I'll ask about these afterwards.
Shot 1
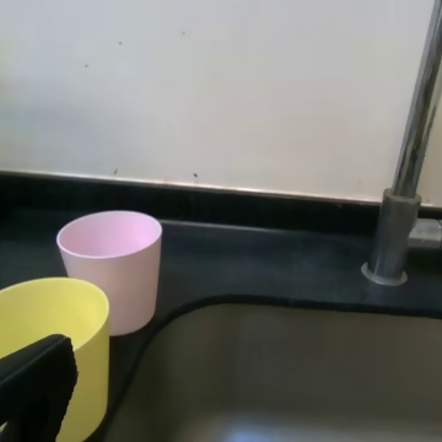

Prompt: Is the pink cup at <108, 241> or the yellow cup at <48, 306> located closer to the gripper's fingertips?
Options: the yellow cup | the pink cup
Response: the yellow cup

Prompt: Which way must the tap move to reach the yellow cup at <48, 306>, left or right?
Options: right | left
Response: left

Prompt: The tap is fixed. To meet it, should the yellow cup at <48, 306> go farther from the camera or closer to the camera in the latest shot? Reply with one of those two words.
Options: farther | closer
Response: farther

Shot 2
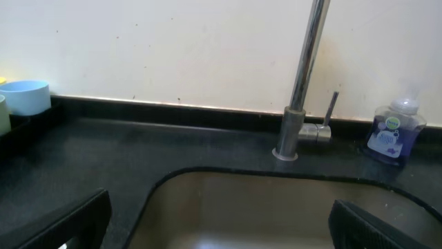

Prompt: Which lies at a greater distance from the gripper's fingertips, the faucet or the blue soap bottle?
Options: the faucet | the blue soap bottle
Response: the blue soap bottle

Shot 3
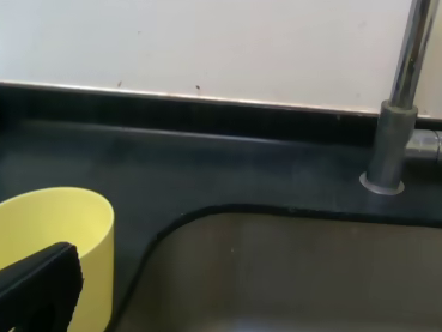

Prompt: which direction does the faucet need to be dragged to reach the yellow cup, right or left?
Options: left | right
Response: left

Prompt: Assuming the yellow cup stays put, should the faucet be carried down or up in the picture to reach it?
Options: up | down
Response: down

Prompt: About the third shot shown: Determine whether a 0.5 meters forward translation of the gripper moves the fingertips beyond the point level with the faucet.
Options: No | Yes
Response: Yes

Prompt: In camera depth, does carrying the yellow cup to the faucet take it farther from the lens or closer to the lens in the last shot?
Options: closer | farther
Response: farther

